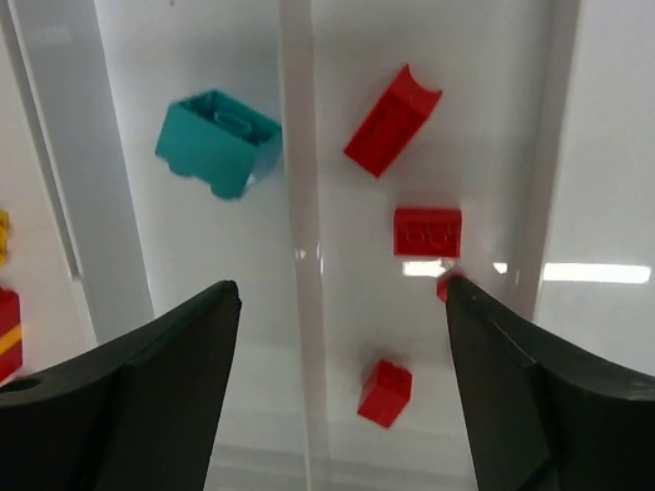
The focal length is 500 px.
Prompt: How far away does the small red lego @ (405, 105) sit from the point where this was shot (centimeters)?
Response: 15.5 cm.

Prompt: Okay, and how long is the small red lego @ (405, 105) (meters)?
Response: Probably 0.033 m.

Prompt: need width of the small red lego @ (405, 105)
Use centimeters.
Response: Probably around 1.5 cm.

